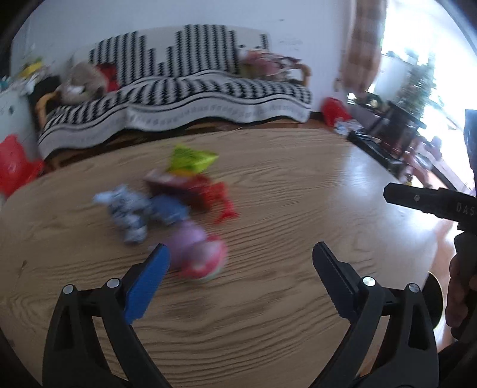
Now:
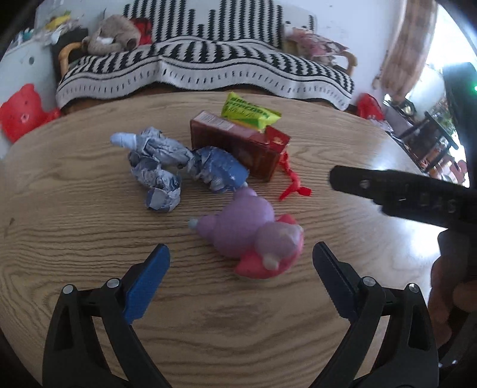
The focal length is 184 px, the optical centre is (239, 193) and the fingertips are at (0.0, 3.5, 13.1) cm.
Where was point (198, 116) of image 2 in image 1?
[149, 173]
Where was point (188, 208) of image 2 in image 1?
[153, 238]
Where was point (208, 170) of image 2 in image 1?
[159, 212]
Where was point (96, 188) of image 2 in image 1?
[86, 232]
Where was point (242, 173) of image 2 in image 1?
[183, 210]
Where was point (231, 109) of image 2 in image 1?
[176, 160]
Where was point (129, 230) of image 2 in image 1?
[115, 258]
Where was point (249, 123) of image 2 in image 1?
[189, 169]
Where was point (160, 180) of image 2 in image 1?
[130, 222]
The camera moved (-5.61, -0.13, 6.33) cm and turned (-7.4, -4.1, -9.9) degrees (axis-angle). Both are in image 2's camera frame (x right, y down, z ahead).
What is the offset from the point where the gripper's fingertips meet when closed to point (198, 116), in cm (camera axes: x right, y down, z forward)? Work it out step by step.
In image 1: (149, 173)
Lens distortion: too large to triangulate
Estimated depth ≈ 15.9 cm
Right of the camera ≈ -3.9 cm
Down from the camera ≈ -7.2 cm
From the fingertips = (right, down, depth) - fingertips = (-3.9, -7.2, 15.9) - (0.0, 3.5, 13.1) = (-3.9, -10.7, 2.8) cm
Between the fingers? no
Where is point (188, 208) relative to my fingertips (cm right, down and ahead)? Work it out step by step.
In image 1: (153, 238)
Lens distortion: too large to triangulate
Estimated depth ≈ 16.1 cm
Right of the camera ≈ -4.6 cm
Down from the camera ≈ 1.4 cm
From the fingertips = (right, down, depth) - fingertips = (-4.6, 1.4, 16.1) - (0.0, 3.5, 13.1) = (-4.6, -2.1, 3.0) cm
Between the fingers? no
